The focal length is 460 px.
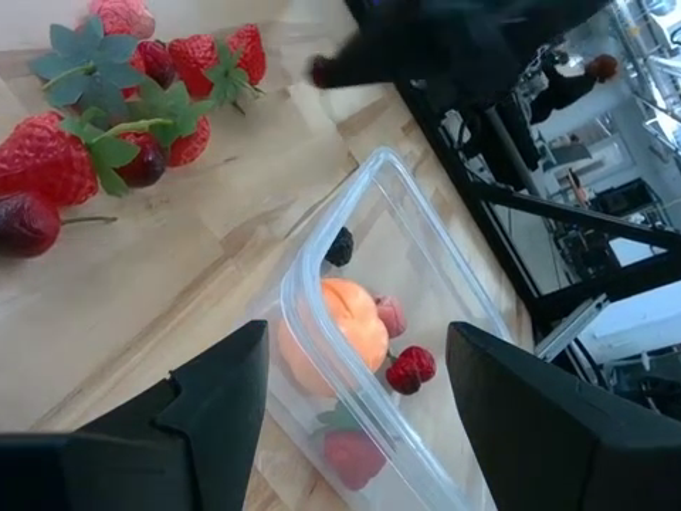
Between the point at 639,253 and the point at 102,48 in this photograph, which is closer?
the point at 102,48

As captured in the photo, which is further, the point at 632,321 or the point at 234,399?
the point at 632,321

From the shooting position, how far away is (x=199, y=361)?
8.1 cm

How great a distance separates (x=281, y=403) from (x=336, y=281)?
63 millimetres

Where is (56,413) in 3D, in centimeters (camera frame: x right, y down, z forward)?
(-8.8, 4.9, 13.6)

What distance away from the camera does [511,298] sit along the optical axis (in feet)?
2.251

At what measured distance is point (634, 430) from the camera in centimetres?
6.0

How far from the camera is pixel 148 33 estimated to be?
0.218 metres

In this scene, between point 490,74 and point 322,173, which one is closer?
point 490,74

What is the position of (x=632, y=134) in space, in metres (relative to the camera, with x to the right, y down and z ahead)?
(1.945, -0.811, 3.166)

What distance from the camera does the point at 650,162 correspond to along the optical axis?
10.349 ft

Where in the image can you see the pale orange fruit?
(344,324)

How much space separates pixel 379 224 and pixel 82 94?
0.266 m

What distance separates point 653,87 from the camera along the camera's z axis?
3.200 m

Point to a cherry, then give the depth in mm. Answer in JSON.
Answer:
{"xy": [13, 224], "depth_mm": 132}

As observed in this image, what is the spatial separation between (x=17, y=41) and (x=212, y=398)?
188 millimetres

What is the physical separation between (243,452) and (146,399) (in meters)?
0.026

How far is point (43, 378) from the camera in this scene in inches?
5.38

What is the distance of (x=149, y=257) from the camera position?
0.189m
